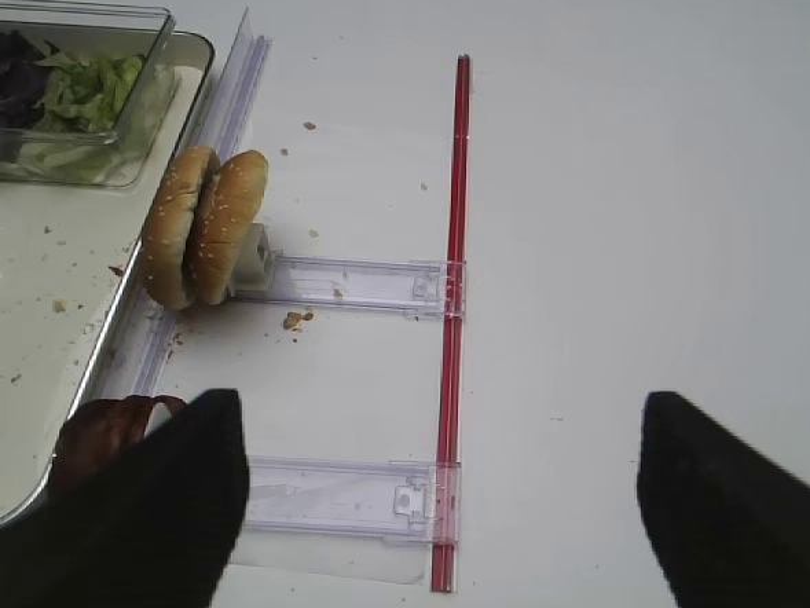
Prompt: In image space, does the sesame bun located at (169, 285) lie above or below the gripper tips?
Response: The sesame bun located at (169, 285) appears above the gripper tips in the photo.

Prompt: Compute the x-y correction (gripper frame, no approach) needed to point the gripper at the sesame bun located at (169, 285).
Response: It's 13.7 cm left and 6.5 cm down in the gripper's frame.

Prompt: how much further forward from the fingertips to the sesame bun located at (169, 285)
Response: I'd say 21.5 cm.

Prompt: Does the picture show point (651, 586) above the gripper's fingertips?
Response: No.

